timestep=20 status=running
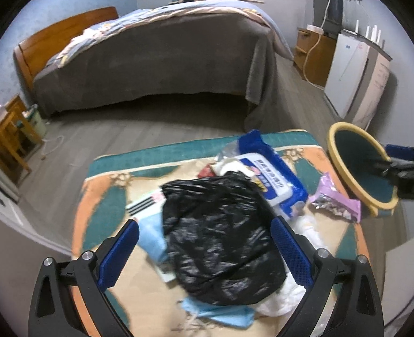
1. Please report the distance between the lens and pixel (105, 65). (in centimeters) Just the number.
60.0
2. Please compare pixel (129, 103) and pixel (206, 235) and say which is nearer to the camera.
pixel (206, 235)
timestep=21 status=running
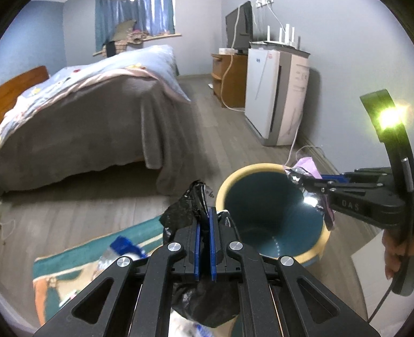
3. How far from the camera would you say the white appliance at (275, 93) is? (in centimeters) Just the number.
73.4
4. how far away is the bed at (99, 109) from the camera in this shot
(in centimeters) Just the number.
47.1
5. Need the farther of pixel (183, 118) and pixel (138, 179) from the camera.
pixel (183, 118)
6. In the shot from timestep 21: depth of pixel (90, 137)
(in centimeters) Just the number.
51.6
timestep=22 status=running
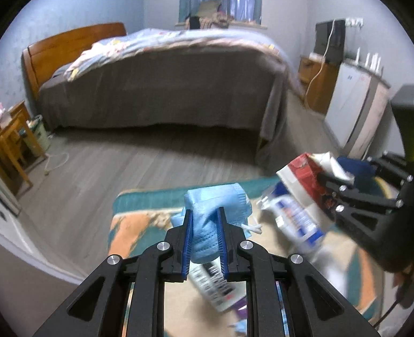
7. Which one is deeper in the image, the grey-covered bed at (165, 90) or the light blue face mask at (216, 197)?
grey-covered bed
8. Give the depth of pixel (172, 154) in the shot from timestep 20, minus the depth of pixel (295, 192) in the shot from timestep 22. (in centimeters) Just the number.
12.1
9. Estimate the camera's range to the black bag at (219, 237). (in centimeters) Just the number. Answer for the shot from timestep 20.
14.6
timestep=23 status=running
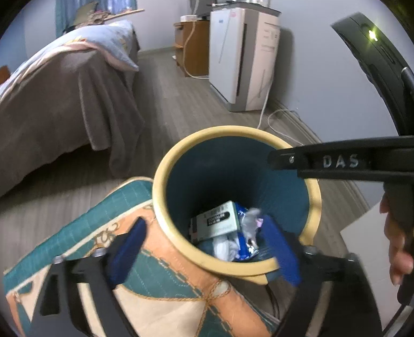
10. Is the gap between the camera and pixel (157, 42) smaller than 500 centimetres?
Yes.
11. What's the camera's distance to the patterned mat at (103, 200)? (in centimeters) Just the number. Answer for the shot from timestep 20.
24.7
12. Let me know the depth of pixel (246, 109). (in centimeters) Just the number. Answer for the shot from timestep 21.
111.3
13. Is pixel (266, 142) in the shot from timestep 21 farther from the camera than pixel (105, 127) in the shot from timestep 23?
Yes.
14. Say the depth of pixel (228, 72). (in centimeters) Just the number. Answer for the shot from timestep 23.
73.2
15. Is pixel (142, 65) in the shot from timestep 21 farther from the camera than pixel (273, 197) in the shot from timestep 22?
Yes.
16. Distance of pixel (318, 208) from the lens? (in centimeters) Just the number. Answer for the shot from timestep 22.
15.7
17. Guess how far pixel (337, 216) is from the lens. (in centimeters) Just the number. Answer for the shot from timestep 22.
9.8
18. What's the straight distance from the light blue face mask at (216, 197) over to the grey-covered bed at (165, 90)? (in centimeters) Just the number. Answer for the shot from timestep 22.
66.0
